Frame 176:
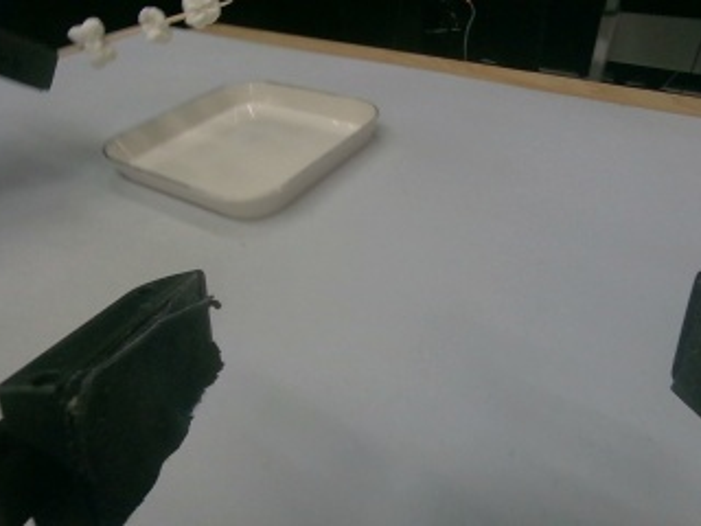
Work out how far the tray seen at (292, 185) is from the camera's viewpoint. 282 millimeters
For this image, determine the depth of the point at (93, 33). 289 millimeters
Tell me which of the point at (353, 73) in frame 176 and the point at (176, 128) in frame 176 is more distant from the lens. The point at (353, 73) in frame 176
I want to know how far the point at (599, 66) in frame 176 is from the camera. 1490 millimeters
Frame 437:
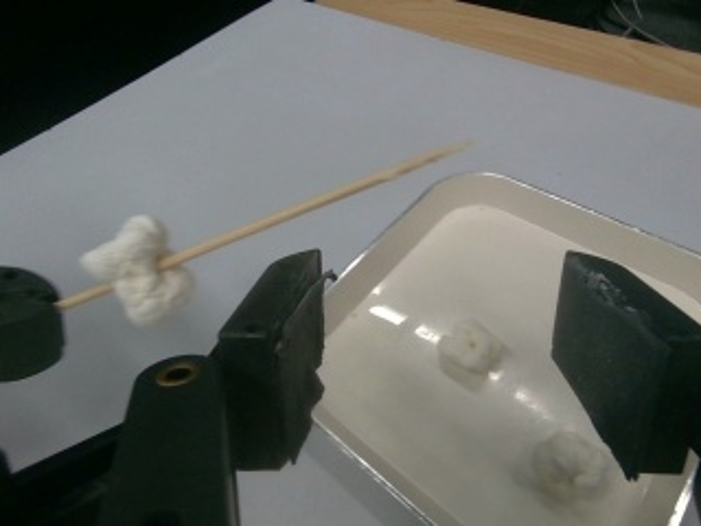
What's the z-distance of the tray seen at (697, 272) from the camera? 185 millimeters
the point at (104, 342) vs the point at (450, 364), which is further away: The point at (104, 342)
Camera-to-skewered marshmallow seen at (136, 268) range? 113 millimeters
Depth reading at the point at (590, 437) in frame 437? 167 millimeters
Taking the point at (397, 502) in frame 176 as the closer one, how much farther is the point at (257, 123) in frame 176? 229 millimeters
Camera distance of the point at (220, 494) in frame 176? 164 millimeters
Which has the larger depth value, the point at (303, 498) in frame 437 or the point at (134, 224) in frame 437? The point at (303, 498) in frame 437
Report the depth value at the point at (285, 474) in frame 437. 187 millimeters
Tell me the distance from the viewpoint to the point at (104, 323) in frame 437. 256 millimeters
